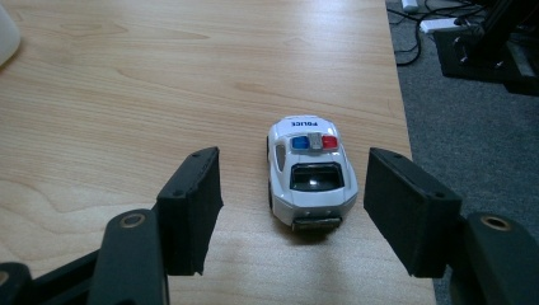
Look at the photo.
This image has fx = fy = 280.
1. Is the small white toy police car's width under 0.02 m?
no
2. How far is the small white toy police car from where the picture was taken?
0.125 m
